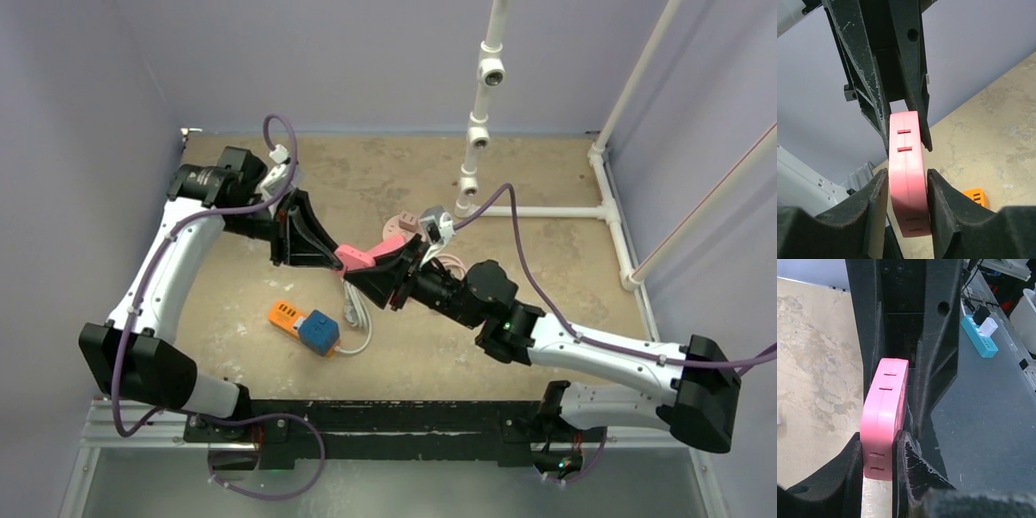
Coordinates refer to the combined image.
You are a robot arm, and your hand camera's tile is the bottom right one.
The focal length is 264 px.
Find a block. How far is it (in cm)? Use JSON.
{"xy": [882, 415], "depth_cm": 12.4}
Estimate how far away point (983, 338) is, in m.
0.807
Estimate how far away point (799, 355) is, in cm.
56.4
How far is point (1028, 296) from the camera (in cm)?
123.5
